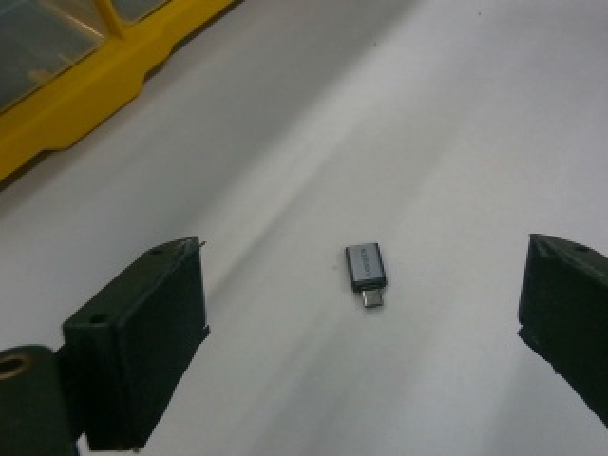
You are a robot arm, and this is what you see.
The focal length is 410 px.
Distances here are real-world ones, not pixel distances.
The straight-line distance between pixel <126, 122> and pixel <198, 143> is 0.042m.
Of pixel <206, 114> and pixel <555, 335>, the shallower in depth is pixel <555, 335>.
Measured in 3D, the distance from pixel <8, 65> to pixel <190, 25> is 0.093m.
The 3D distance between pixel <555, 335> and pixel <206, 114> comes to 0.194m.
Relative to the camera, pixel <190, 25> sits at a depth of 0.239m.
